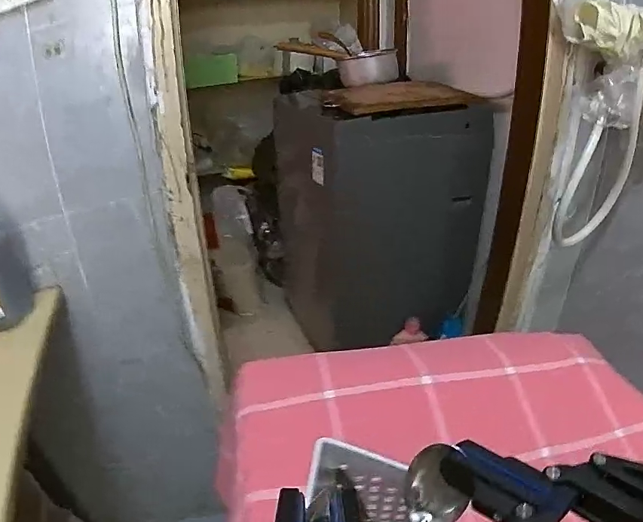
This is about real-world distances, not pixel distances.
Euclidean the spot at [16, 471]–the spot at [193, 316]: 0.448 m.
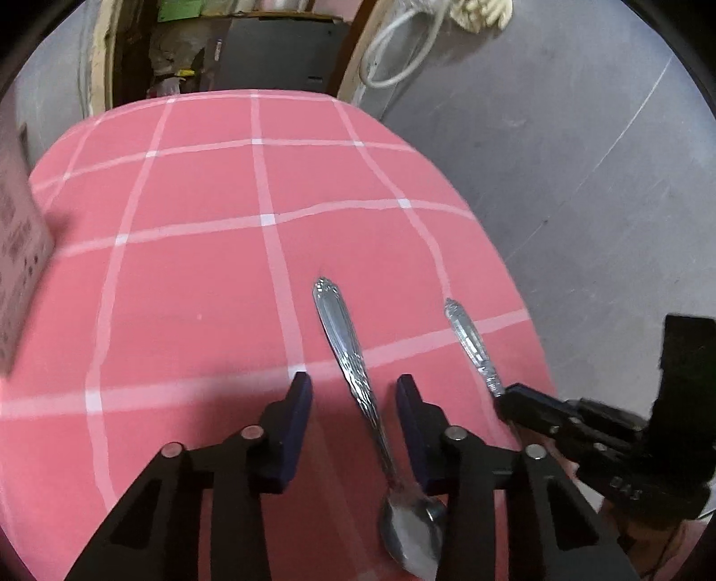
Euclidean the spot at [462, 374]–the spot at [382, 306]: 0.061 m.
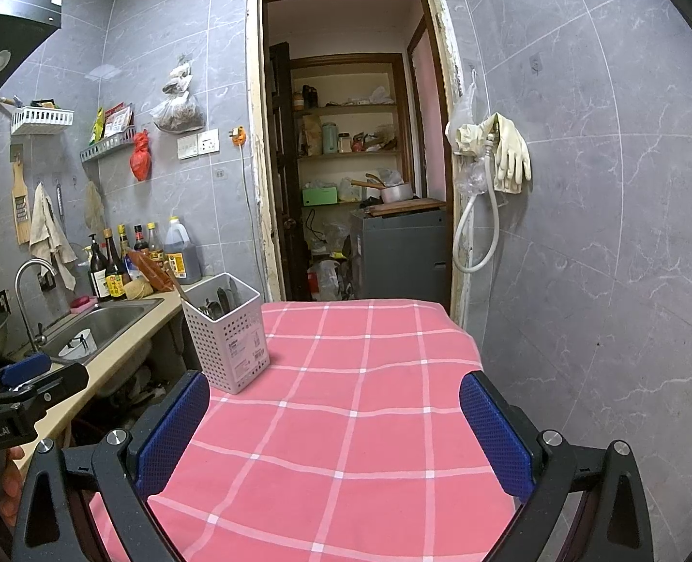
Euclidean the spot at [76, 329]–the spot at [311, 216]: 1.838 m.
